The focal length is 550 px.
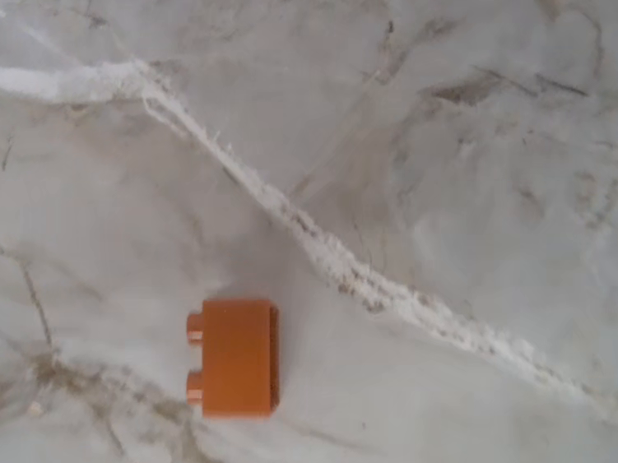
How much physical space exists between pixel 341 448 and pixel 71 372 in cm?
9.6

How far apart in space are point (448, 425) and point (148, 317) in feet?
0.346

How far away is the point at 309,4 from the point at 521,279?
11.2 centimetres

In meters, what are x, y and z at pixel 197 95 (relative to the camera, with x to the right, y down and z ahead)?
(-0.039, -0.042, 0.199)

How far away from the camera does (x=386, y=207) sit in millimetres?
190

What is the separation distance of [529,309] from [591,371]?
26mm

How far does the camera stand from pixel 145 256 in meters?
0.189

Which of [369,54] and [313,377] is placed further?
[369,54]

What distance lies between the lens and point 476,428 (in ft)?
0.574

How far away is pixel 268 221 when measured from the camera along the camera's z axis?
0.190 m

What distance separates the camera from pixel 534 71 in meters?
0.197

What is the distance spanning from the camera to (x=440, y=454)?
174mm

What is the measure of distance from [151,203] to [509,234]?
0.394 feet

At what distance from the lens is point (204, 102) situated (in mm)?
199

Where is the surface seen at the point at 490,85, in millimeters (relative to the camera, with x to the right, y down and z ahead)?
(59, -42, 197)

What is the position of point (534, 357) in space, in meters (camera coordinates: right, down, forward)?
(0.072, 0.039, 0.179)

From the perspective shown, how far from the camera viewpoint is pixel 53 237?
0.627 feet

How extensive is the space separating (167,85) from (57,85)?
40mm

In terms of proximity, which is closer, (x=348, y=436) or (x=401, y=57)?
(x=348, y=436)

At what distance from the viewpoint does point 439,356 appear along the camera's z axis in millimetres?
180
